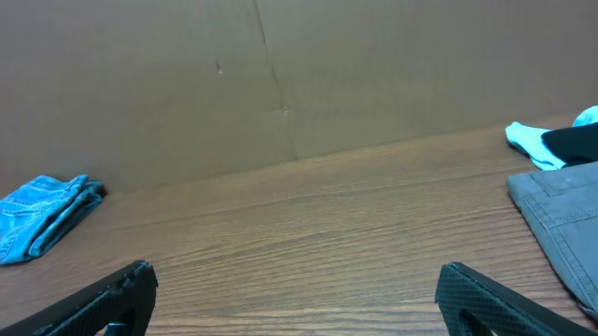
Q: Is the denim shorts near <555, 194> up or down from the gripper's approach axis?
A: down
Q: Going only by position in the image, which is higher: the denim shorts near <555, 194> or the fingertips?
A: the denim shorts near <555, 194>
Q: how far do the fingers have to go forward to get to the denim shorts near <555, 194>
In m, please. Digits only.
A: 0.216
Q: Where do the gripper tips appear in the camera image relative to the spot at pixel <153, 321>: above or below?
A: above
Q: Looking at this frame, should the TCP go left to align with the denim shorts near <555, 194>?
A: no
